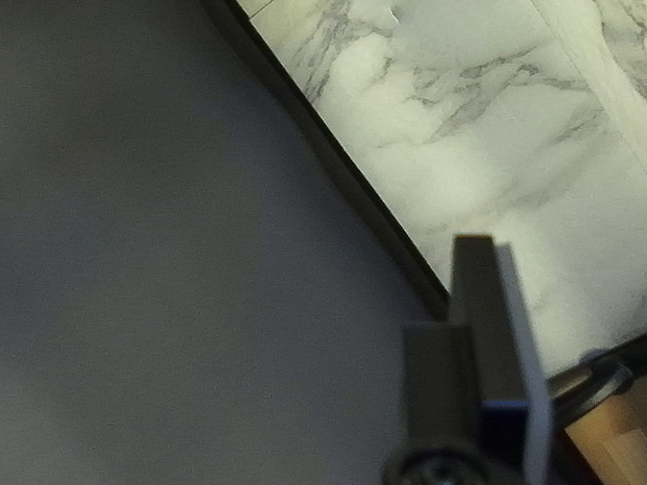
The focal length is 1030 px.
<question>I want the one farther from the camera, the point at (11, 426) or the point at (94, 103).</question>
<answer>the point at (94, 103)</answer>
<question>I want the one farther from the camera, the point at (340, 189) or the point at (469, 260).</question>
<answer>the point at (340, 189)</answer>
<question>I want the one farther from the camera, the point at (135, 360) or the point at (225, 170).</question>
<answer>the point at (225, 170)</answer>
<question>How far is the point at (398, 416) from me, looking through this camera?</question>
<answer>about 0.626 m</answer>
